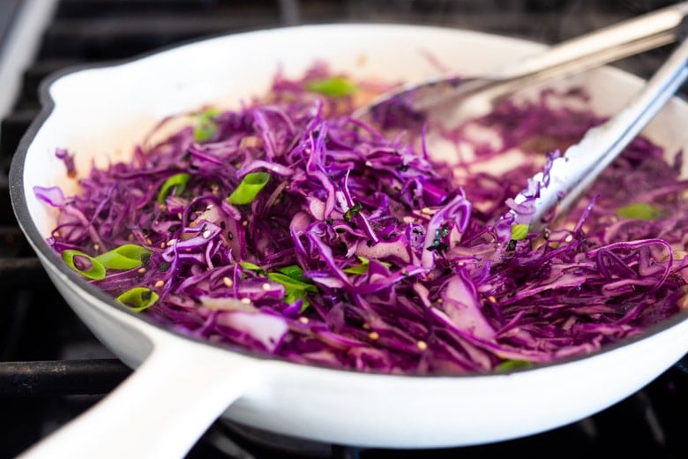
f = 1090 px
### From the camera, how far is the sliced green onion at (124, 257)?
430 millimeters

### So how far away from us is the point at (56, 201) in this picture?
460 millimeters

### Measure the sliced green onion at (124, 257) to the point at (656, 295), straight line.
206 millimeters

